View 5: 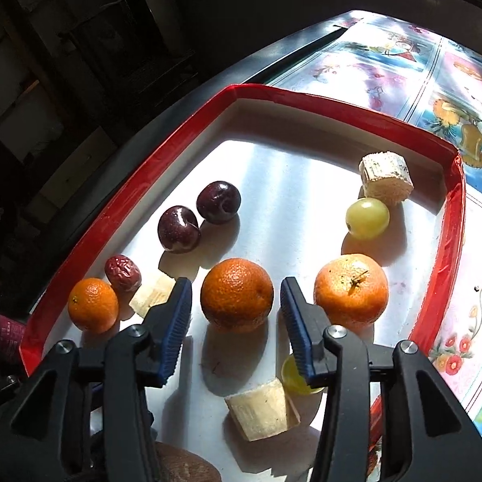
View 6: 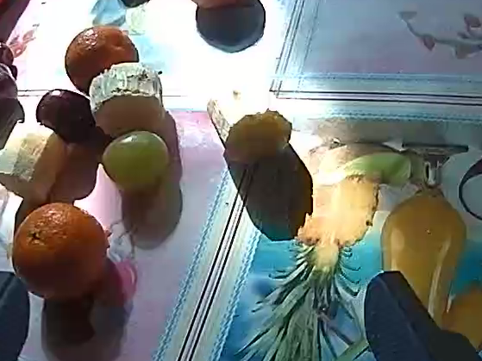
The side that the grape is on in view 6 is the left.
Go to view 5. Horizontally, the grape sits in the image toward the right.
